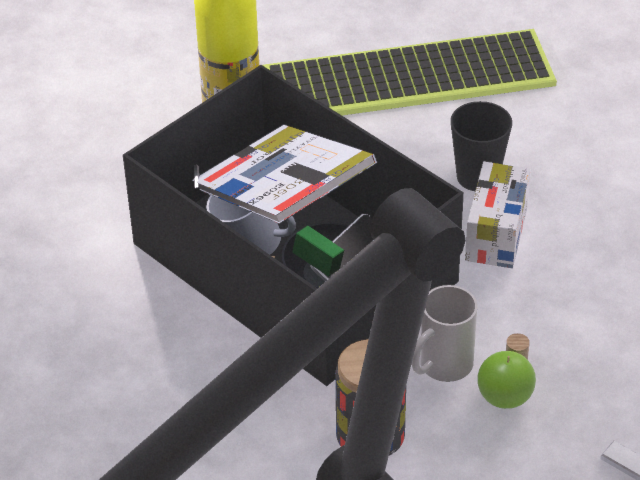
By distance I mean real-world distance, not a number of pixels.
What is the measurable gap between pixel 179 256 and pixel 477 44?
65.2 centimetres

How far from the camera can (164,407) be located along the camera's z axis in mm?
2366

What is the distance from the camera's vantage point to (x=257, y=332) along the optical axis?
2447mm

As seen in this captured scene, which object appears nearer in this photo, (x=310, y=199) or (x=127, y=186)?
(x=310, y=199)

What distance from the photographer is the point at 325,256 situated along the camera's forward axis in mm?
2367

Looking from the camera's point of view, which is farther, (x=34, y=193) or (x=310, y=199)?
(x=34, y=193)

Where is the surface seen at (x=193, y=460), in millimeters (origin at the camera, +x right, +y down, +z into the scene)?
(-123, 215, 1781)

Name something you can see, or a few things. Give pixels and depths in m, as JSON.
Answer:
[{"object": "keyboard", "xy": [422, 72], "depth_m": 2.809}, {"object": "book", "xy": [284, 173], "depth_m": 2.403}]

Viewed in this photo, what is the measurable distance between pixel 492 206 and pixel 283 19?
0.597 m

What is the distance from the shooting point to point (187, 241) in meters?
2.454

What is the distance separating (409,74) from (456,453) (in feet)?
2.377

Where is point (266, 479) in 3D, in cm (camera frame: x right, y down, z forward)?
(-6.7, 29.9, 228.2)

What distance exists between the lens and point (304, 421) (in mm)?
2346

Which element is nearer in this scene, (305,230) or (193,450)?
(193,450)

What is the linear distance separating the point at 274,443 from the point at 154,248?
1.212 ft

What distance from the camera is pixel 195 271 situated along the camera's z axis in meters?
2.484

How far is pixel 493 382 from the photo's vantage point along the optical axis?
231.4 centimetres

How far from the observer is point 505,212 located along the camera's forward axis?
2501 millimetres
